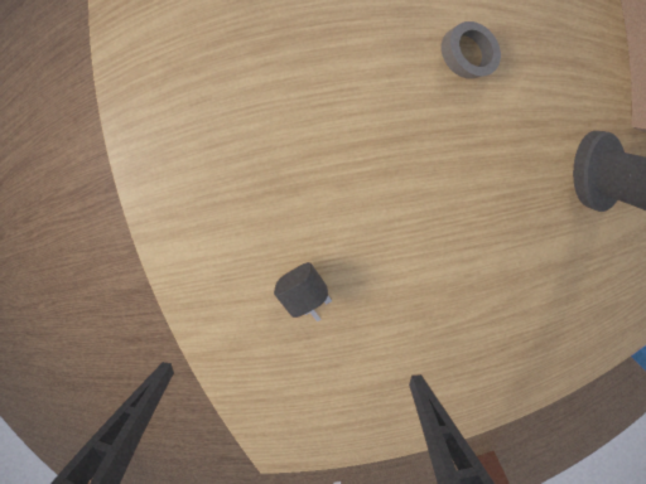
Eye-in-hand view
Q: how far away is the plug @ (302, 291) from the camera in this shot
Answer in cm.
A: 23.1 cm
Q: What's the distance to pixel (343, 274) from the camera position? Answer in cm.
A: 26.7 cm
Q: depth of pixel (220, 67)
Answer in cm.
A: 20.2 cm
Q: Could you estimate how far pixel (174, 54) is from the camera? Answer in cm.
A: 19.5 cm
